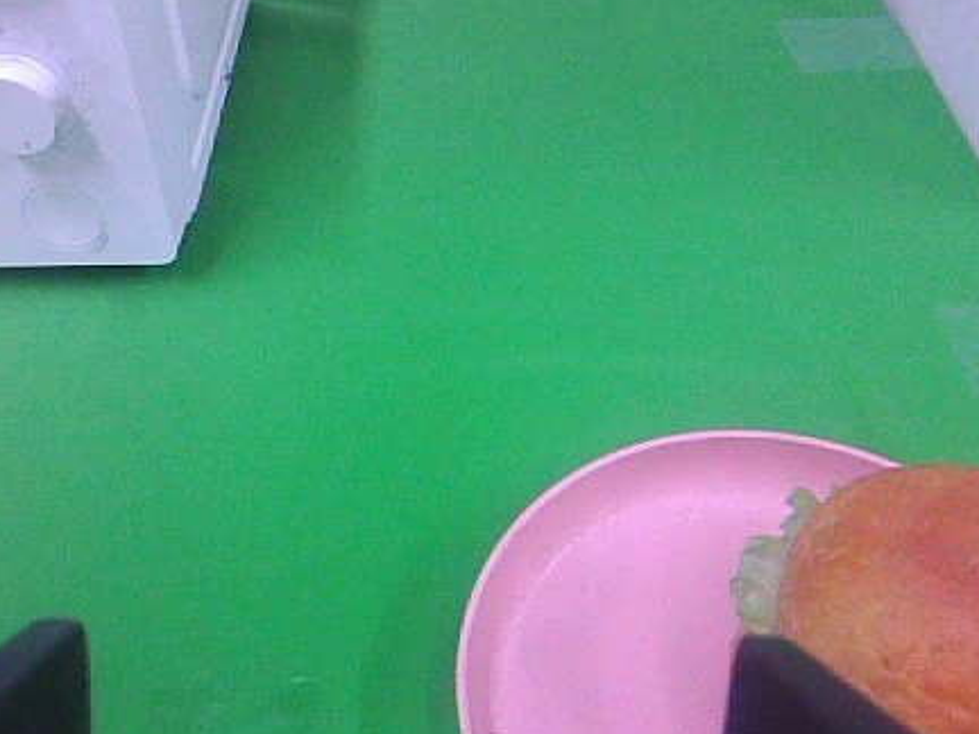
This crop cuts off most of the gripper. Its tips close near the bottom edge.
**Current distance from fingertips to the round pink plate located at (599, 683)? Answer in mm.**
The round pink plate is 230 millimetres away.

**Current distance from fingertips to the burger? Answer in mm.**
The burger is 173 millimetres away.

